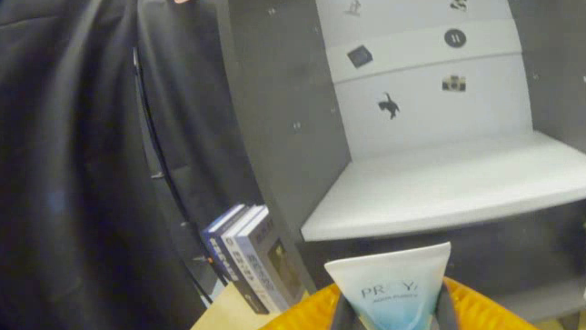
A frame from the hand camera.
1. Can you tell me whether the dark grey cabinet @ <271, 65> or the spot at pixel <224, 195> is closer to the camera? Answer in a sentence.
Of the two, the dark grey cabinet @ <271, 65> and the spot at pixel <224, 195>, the one nearest the camera is the dark grey cabinet @ <271, 65>.
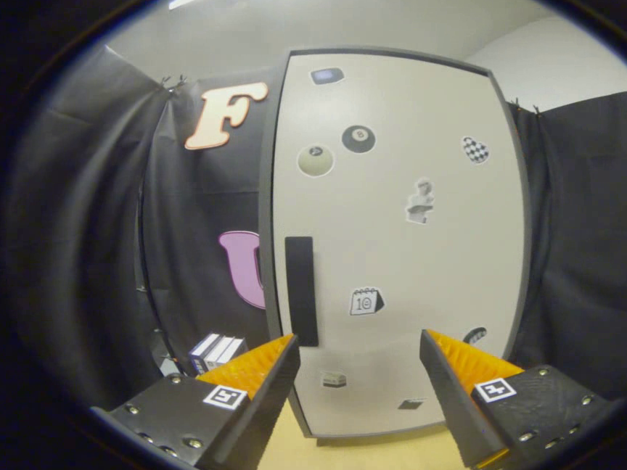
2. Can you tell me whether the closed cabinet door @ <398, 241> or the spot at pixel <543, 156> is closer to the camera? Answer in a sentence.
Of the two, the closed cabinet door @ <398, 241> and the spot at pixel <543, 156>, the one nearest the camera is the closed cabinet door @ <398, 241>.
